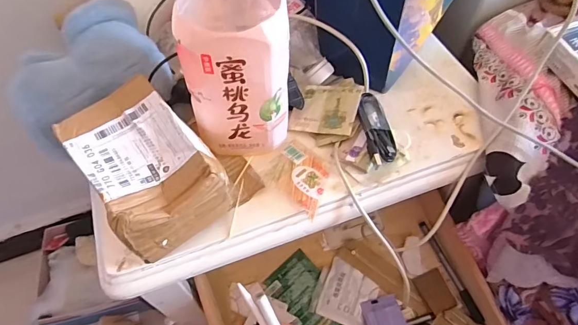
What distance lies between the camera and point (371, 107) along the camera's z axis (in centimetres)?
41.4

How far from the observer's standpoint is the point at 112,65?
1.247 feet

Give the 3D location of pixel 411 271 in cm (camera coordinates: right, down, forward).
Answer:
(17.0, 15.1, 54.7)

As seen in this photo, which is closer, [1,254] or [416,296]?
[416,296]

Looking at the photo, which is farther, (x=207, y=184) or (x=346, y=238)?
(x=346, y=238)

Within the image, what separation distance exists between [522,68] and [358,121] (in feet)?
0.62

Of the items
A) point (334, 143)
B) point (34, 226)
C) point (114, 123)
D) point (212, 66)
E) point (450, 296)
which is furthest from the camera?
point (34, 226)

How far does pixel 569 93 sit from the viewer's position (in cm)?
41.8

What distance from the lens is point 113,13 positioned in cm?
40.2

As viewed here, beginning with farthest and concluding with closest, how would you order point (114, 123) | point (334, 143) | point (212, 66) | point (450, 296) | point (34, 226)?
point (34, 226) > point (450, 296) > point (334, 143) > point (114, 123) > point (212, 66)

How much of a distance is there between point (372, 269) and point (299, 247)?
0.344 feet

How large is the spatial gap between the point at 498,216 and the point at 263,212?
253 mm

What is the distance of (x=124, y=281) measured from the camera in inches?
13.61

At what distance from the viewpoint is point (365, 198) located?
0.39 m

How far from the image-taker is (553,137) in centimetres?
39.6

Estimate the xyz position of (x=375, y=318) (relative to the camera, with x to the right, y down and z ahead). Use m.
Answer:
(0.114, 0.205, 0.517)

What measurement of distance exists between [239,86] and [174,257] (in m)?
0.16

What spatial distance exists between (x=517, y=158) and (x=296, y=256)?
30.3 cm

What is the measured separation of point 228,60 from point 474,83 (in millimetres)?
299

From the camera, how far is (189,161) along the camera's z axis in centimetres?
32.1

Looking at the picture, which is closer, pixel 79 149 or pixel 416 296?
pixel 79 149

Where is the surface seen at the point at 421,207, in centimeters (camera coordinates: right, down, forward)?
(18.6, 6.3, 55.1)

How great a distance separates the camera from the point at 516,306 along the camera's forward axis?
1.456 ft
